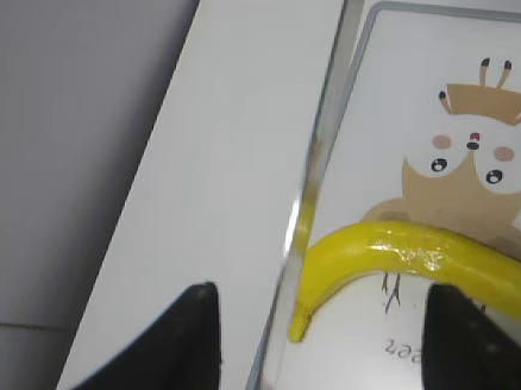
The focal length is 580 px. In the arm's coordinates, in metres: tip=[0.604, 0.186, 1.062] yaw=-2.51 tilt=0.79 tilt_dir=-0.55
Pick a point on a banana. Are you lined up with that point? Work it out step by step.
Banana: at (362, 249)
Spot straight below the gripper: (473, 376)
Error right in the picture: about -0.057 m
Error up in the picture: about 0.074 m
Picture right, in the arm's axes = (cos(yaw), sin(yaw)) = (cos(-2.51), sin(-2.51)) = (-0.807, -0.590)
Picture up, in the arm's axes = (-sin(yaw), cos(yaw)) = (0.590, -0.807)
Move = error right * picture right + error up * picture up = -0.057 * (-0.807, -0.590) + 0.074 * (0.590, -0.807) = (0.090, -0.026) m
Target = tip + move = (0.604, 0.186) + (0.090, -0.026) = (0.694, 0.160) m
Distance to move = sqrt(0.090^2 + (-0.026)^2) = 0.094 m
Lined up (within 0.02 m)? 0.094 >= 0.02, so no
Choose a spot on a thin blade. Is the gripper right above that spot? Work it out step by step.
Thin blade: at (333, 94)
Spot straight below the gripper: (473, 376)
Error right in the picture: about -0.083 m
Error up in the picture: about 0.201 m
Picture right, in the arm's axes = (cos(yaw), sin(yaw)) = (cos(-2.51), sin(-2.51)) = (-0.807, -0.590)
Picture up, in the arm's axes = (-sin(yaw), cos(yaw)) = (0.590, -0.807)
Move = error right * picture right + error up * picture up = -0.083 * (-0.807, -0.590) + 0.201 * (0.590, -0.807) = (0.186, -0.113) m
Target = tip + move = (0.604, 0.186) + (0.186, -0.113) = (0.790, 0.073) m
Distance to move = sqrt(0.186^2 + (-0.113)^2) = 0.218 m
Lined up (within 0.02 m)? 0.218 >= 0.02, so no
